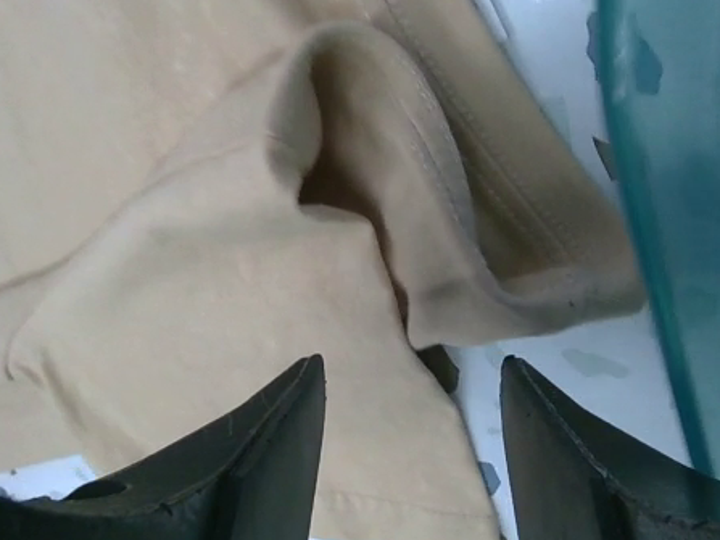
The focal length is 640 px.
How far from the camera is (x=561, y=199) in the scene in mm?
159

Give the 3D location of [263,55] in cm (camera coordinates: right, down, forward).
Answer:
(-2.7, -6.0, 18.3)

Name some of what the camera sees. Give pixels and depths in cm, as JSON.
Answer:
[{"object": "tub wall", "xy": [695, 223], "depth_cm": 14.6}]

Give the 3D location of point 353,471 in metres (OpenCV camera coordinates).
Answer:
(-0.002, 0.076, 0.236)

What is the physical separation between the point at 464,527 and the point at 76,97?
20.1 cm

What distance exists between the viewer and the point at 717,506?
2.48 inches

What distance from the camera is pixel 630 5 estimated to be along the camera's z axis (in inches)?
5.33

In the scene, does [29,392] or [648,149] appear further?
[29,392]

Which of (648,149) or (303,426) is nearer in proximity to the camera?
(303,426)

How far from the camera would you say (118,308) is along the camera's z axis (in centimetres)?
23.2

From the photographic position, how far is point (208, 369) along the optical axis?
9.16 inches

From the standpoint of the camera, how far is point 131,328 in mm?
236

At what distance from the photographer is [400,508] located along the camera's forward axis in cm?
23.3

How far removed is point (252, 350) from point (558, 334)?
0.329 feet

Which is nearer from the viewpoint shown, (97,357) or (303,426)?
(303,426)

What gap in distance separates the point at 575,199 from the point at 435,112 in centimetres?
4.2

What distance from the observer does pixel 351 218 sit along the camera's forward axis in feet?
0.56

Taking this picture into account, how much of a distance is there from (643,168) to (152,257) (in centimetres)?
14.7
